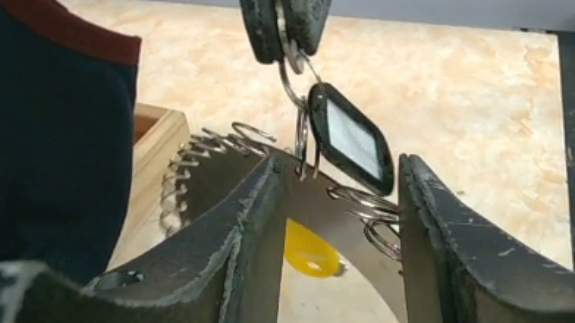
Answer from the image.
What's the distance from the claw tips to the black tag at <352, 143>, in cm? 1.3cm
